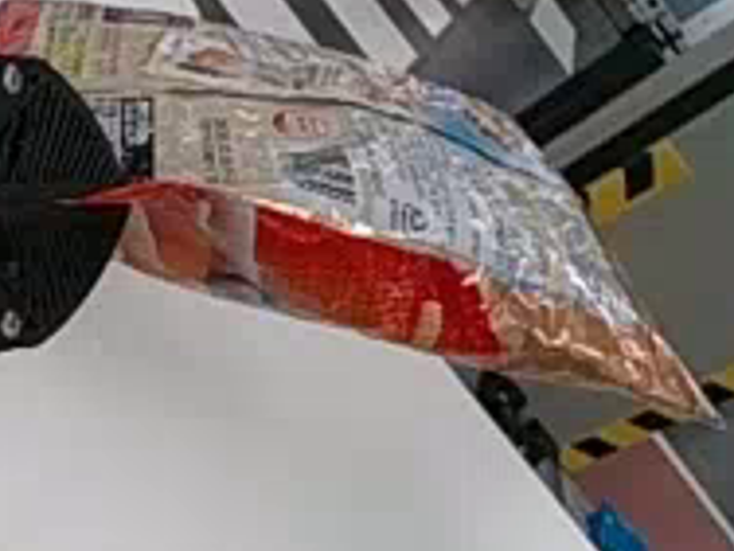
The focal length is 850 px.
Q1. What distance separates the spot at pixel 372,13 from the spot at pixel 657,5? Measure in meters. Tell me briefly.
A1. Roughly 11.1m.

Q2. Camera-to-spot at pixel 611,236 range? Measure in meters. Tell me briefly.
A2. Maybe 2.2m.

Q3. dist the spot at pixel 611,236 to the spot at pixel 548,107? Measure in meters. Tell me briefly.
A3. Estimated: 0.5m.

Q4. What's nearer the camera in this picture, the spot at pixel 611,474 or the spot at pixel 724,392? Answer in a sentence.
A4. Pretty sure it's the spot at pixel 724,392.

